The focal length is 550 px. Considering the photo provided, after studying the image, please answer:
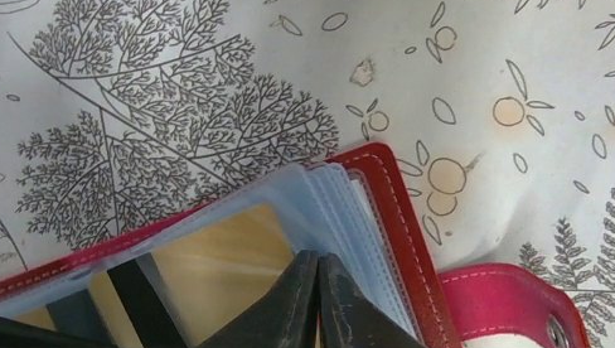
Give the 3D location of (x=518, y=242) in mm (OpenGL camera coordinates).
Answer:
(60, -20, -152)

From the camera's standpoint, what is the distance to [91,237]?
6.39 inches

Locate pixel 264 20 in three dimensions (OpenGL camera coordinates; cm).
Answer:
(-1.2, 4.2, -15.2)

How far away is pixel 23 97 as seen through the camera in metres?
0.160

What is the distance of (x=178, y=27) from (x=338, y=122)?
0.170ft

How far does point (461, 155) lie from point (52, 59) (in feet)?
0.391

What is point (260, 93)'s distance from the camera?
0.154 metres

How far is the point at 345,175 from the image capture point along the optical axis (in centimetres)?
15.2

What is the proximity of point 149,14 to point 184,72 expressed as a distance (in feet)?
0.061

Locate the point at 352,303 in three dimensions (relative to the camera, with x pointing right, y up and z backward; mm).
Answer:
(9, -25, -104)

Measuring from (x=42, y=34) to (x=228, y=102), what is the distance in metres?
0.057

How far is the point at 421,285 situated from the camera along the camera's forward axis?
0.505 feet

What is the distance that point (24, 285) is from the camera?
0.541ft

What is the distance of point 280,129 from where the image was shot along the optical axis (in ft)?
0.507

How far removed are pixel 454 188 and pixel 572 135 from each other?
0.035 metres

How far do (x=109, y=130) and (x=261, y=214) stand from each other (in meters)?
0.051

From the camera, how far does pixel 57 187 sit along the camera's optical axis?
16.1cm

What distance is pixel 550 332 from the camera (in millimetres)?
153
